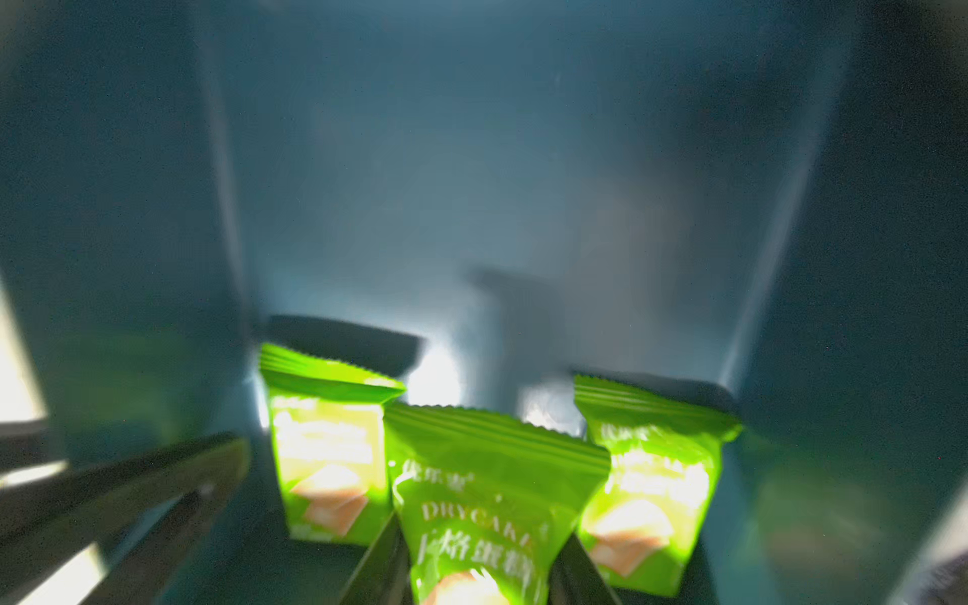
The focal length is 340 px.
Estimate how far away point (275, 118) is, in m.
0.100
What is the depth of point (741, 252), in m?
0.098
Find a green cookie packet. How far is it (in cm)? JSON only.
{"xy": [327, 398], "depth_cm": 10.6}
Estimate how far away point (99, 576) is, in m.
0.086
